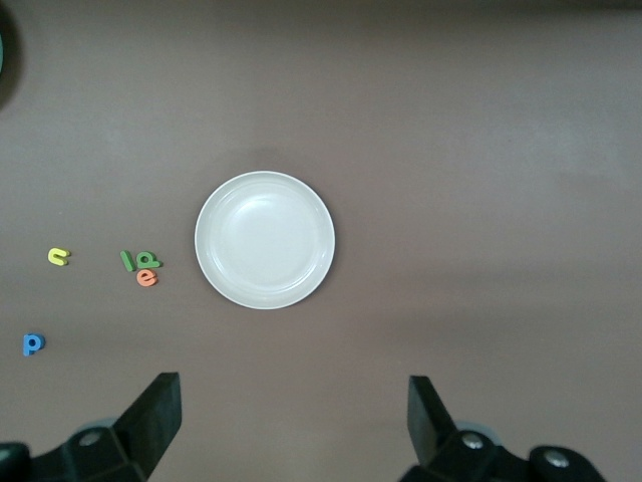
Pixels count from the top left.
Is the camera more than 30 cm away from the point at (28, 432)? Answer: yes
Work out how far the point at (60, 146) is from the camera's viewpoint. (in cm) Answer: approx. 55.2 cm
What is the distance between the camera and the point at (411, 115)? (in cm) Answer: approx. 56.2 cm
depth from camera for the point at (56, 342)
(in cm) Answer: approx. 59.0 cm
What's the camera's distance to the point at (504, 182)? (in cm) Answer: approx. 57.9 cm
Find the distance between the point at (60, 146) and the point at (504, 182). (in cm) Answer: approx. 65.0 cm
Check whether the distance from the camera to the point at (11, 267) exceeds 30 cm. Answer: yes
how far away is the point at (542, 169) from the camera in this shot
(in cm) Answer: approx. 57.8 cm
